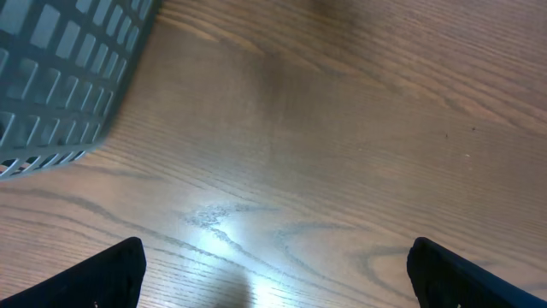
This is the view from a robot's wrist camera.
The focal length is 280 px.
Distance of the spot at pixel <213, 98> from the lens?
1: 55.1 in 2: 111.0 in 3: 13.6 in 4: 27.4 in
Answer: 3
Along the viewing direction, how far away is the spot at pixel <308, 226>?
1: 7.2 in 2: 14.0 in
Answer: 2
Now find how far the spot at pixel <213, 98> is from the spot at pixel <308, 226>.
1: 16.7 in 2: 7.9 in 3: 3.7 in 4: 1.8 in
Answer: 2
